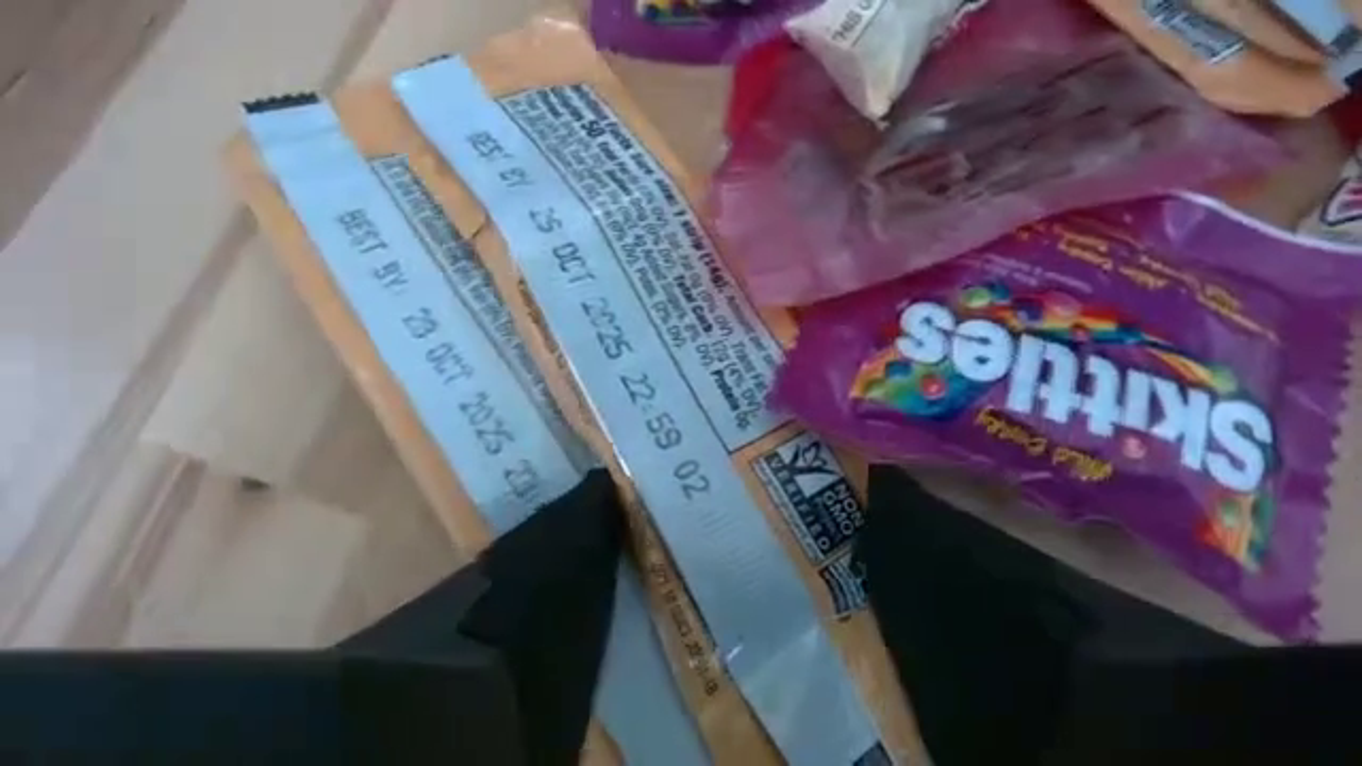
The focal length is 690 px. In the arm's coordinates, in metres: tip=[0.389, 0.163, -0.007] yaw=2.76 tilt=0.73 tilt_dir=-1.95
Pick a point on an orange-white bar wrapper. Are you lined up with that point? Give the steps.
Orange-white bar wrapper: pixel (618, 405)
Going straight down, the gripper lands at: (744, 501)
Error right in the picture ≈ -0.020 m
Error up in the picture ≈ 0.012 m
Picture right, in the arm's axes = (cos(yaw), sin(yaw)) = (cos(2.76), sin(2.76)) = (-0.928, 0.372)
Picture up, in the arm's axes = (-sin(yaw), cos(yaw)) = (-0.372, -0.928)
Move = error right · picture right + error up · picture up = -0.020 · (-0.928, 0.372) + 0.012 · (-0.372, -0.928) = (0.014, -0.019) m
Goal = tip + move = (0.389, 0.163) + (0.014, -0.019) = (0.403, 0.144) m
Length of the move = √(0.014² + (-0.019)²) = 0.024 m
Lined up (within 0.02 m)? 0.024 ≥ 0.02, so no
